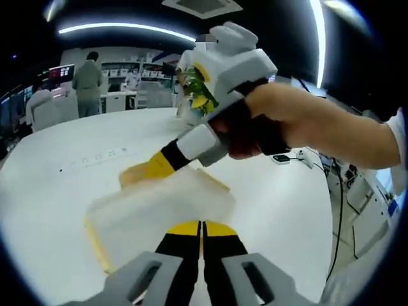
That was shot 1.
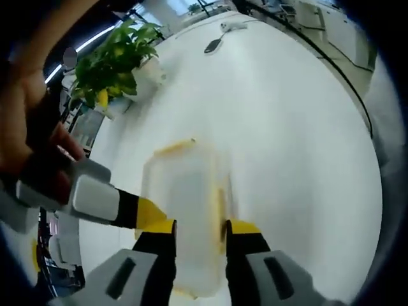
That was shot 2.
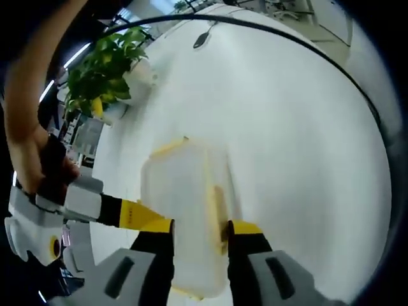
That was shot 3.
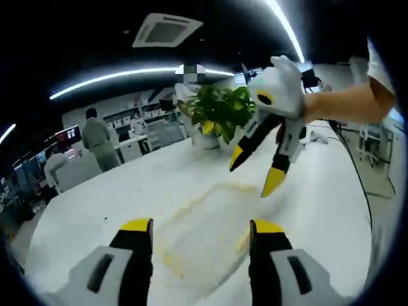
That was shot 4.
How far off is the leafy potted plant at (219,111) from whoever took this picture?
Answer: 51.9 cm
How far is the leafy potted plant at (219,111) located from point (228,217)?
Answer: 40.3 cm
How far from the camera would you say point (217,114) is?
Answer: 52.6 cm
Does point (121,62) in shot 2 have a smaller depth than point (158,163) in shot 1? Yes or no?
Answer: No
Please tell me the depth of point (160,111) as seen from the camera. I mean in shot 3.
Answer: 33.4 cm
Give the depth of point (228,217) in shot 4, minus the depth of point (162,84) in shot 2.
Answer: -14.1 cm
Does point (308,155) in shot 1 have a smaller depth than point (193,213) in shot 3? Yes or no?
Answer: No
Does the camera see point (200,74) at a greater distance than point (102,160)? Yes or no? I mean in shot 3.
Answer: No
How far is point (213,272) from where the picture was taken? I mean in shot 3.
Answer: 14.6 cm
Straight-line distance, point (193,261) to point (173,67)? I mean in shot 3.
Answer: 53.4 cm
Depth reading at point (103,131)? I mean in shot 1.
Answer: 44.2 cm
